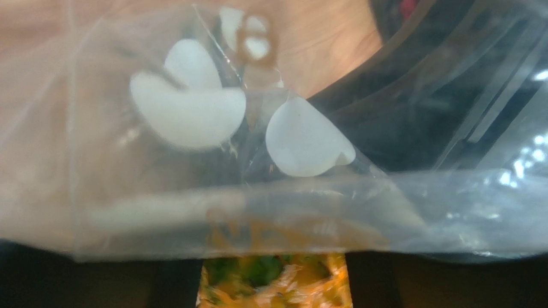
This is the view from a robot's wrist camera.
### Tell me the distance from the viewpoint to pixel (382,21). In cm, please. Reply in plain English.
The scene depth at pixel (382,21) is 29 cm.

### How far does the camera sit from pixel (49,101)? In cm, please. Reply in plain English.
From the look of it, pixel (49,101) is 12 cm from the camera.

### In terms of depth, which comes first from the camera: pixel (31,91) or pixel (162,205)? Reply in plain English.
Comparing pixel (31,91) with pixel (162,205), the nearer to the camera is pixel (31,91).

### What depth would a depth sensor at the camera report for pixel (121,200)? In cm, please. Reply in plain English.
From the lens, pixel (121,200) is about 15 cm away.

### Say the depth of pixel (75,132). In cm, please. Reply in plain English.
In this image, the depth of pixel (75,132) is roughly 13 cm.

